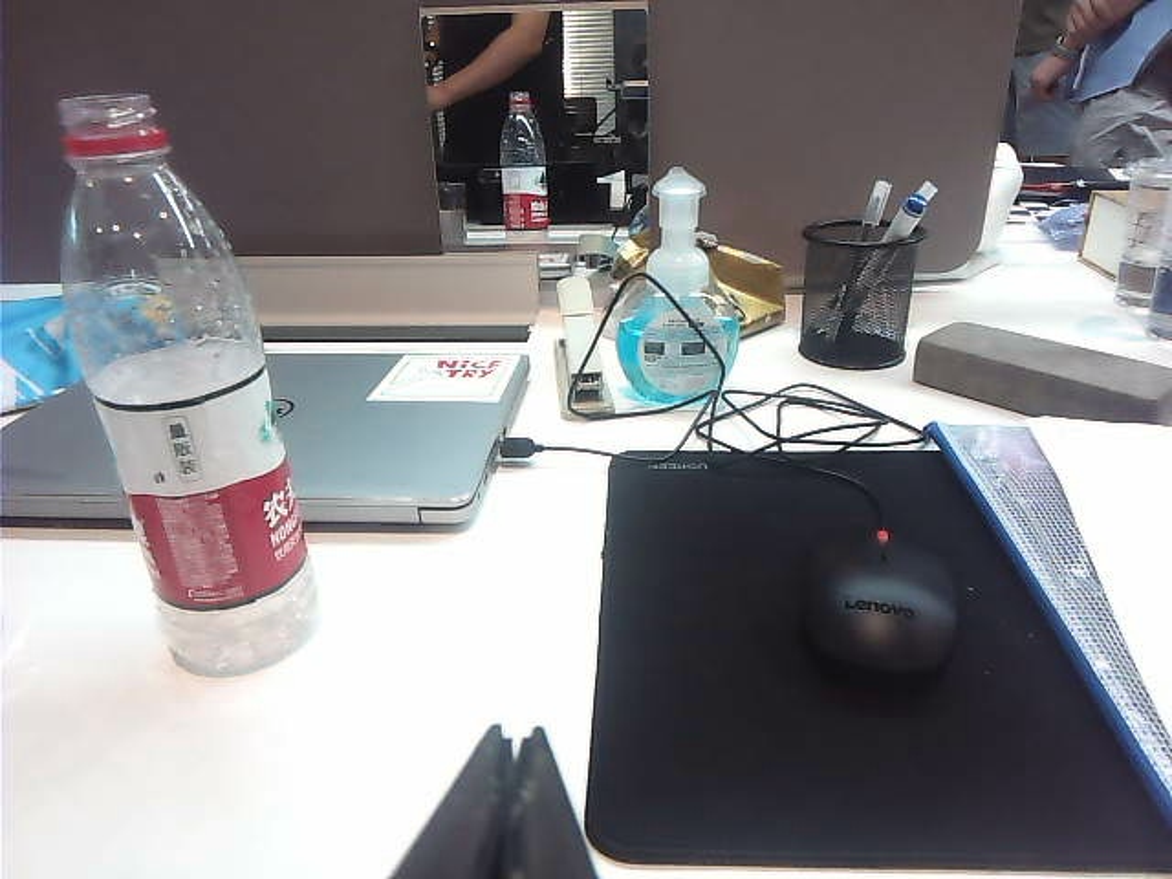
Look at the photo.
A box must be placed so both the mouse and the silver laptop are to its right in the image. Which one should it sit just beside, the mouse or the silver laptop?
A) the silver laptop B) the mouse
A)
If the photo were a map with north at the top, would the mouse be north of the blue-liquid pump dispenser?
A) yes B) no
B)
With scissors working up from the picture's bottom, which of the mouse or the blue-liquid pump dispenser do they reach first?
A) the mouse B) the blue-liquid pump dispenser
A)
Put a dot at the midpoint of the silver laptop and the mouse: is the mouse to the dot's right or left?
A) left B) right
B)
After spinning the image half a turn, is the pen holder @ (x=856, y=301) on the left-hand side?
A) yes B) no
A)
